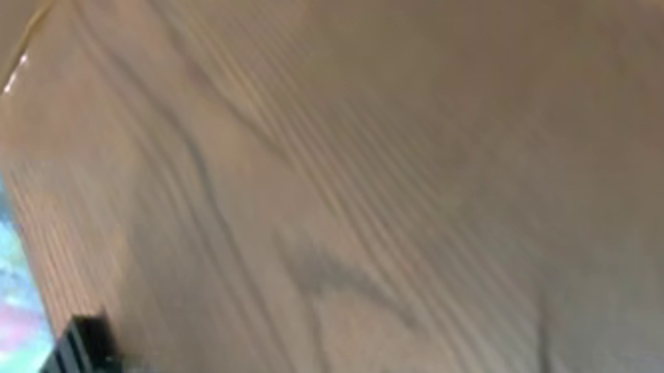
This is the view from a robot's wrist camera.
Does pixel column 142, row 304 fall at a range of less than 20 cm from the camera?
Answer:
no
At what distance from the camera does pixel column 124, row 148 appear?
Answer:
55.3 cm
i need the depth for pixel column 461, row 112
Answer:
32.2 cm
